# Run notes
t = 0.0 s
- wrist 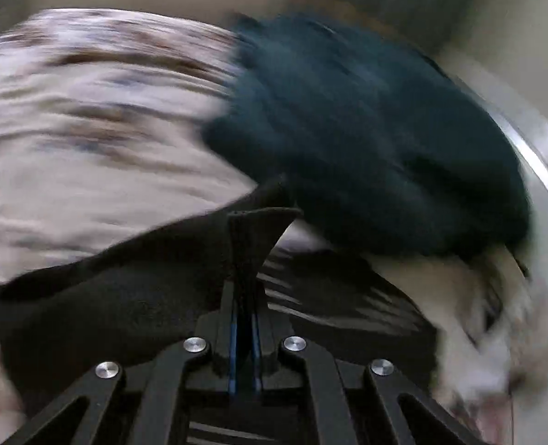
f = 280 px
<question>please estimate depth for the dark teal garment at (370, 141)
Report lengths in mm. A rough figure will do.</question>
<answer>411</answer>
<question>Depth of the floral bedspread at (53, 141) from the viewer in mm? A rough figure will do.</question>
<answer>317</answer>
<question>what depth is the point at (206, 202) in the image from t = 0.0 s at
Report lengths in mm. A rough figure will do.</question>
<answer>405</answer>
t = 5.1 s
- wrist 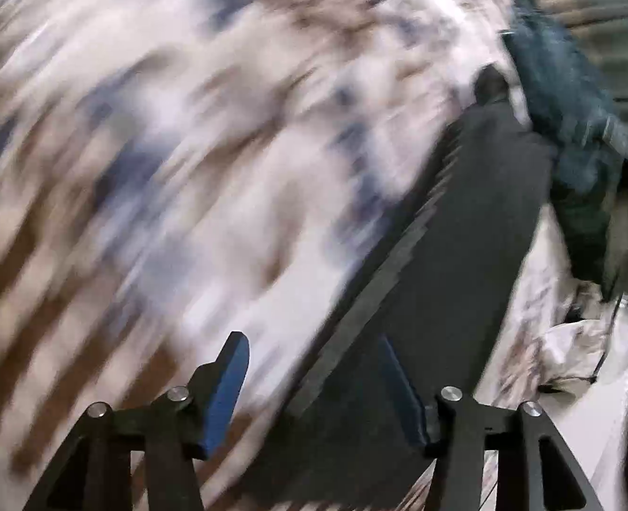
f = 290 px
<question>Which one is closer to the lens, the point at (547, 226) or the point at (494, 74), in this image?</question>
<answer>point at (494, 74)</answer>
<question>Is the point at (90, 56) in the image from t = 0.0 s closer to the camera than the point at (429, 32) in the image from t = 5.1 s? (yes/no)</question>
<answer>no</answer>
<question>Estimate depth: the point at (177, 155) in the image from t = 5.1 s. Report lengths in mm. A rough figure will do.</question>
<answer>117</answer>
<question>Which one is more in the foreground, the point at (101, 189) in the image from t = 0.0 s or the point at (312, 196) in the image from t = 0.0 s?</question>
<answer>point at (101, 189) in the image from t = 0.0 s</answer>
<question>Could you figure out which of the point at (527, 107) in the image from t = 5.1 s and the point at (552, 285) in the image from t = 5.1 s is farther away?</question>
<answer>point at (552, 285) in the image from t = 5.1 s</answer>
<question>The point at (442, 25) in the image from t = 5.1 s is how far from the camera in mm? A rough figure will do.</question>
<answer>291</answer>
